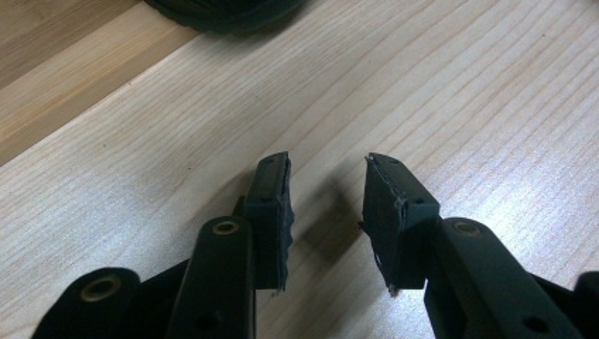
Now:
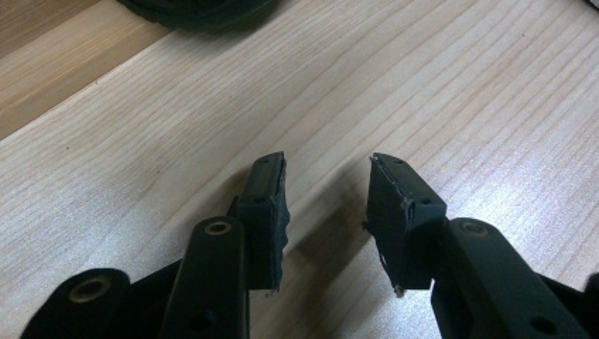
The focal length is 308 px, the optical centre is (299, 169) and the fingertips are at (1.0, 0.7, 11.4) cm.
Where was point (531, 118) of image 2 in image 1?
[551, 117]
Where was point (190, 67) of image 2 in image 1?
[217, 68]
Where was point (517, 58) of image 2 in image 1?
[538, 58]
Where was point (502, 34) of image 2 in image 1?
[522, 34]
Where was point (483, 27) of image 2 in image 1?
[504, 27]
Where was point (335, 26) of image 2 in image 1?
[357, 27]
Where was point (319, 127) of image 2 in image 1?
[342, 126]
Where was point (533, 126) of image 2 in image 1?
[553, 125]
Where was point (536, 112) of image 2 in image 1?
[556, 111]
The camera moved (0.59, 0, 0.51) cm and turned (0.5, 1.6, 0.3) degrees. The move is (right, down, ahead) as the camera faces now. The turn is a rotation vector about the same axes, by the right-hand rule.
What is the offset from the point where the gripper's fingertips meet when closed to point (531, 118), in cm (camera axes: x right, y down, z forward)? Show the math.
Match in image 1: (551, 117)
Lens distortion: small
Corrected for the turn = (551, 117) rotated by (-0.5, -1.6, -0.3) degrees = (536, 120)
Shift in x = 536 - 531 = 5 px, too small to triangulate
Depth ~ 12.1 cm
Right of the camera = (x - centre x) * depth / focal length = (531 - 299) * 12.1 / 308 = 9.1 cm
Down from the camera = (y - centre y) * depth / focal length = (118 - 169) * 12.1 / 308 = -2.0 cm
Offset = (right, down, depth) - fingertips = (9.1, -2.0, 12.1) - (1.0, 0.7, 11.4) = (8.1, -2.7, 0.7) cm
Is that point where the fingertips would close? no
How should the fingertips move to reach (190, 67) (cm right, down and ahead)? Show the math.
Match in image 1: (217, 68)
Lens distortion: small, but there's too little parallax to triangulate reliably
Depth ~ 12.4 cm
Right of the camera = (x - centre x) * depth / focal length = (190 - 299) * 12.4 / 308 = -4.4 cm
Down from the camera = (y - centre y) * depth / focal length = (67 - 169) * 12.4 / 308 = -4.1 cm
Offset = (right, down, depth) - fingertips = (-4.4, -4.1, 12.4) - (1.0, 0.7, 11.4) = (-5.4, -4.8, 1.0) cm
Is that point where the fingertips would close? no
